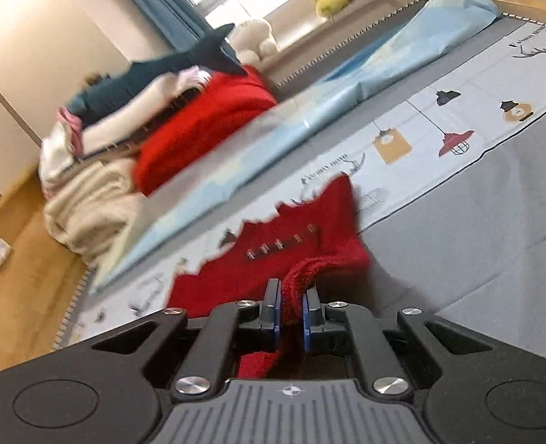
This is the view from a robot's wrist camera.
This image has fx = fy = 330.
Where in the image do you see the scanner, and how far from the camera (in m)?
This photo doesn't show any scanner.

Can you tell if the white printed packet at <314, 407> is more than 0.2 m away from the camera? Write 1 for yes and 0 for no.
I'd need a view that shows the white printed packet, and this one doesn't.

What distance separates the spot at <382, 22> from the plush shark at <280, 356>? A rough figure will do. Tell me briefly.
I don't see any plush shark in this image.

